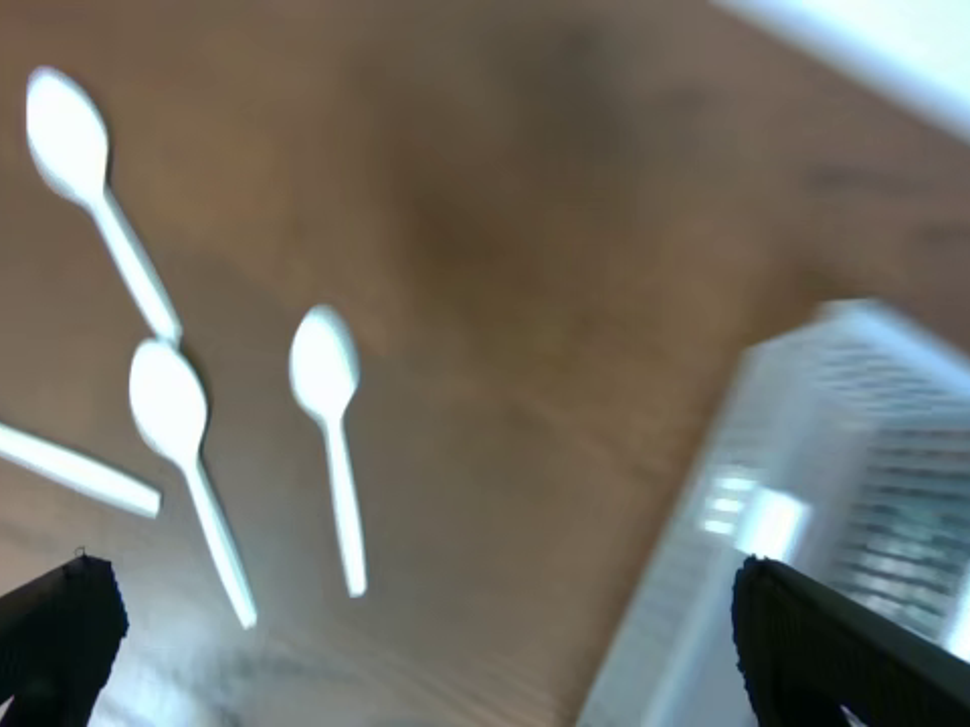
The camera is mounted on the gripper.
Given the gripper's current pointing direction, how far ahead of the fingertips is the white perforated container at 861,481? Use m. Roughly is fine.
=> That'd be 0.28 meters.
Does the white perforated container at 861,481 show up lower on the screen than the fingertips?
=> No.
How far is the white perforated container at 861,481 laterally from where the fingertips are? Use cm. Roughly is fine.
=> 29 centimeters to the right, roughly.
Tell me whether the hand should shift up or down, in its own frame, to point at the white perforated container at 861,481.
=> The gripper should go down.
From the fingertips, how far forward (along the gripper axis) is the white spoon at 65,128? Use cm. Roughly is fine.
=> About 34 centimeters along the axis.
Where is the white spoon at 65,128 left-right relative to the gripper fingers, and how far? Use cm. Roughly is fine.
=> About 21 centimeters to the left, I think.
